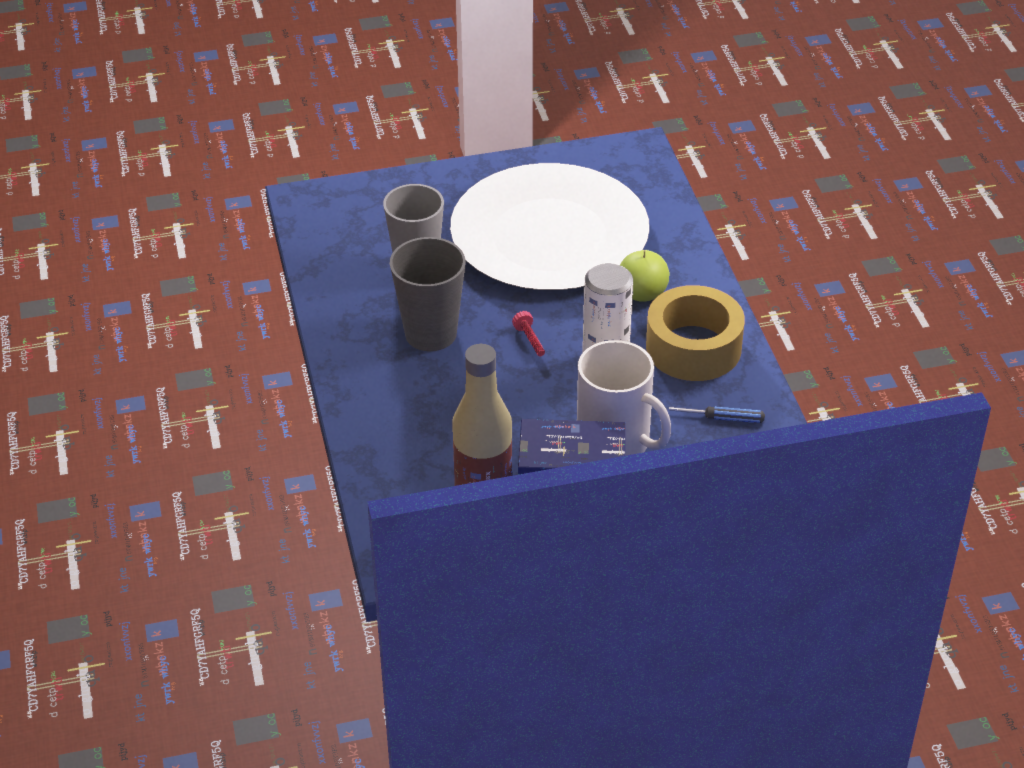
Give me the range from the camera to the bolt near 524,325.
2.25 m

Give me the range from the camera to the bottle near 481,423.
1.93 m

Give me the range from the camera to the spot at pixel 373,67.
3.92 m

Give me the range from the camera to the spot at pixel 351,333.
2.26 m

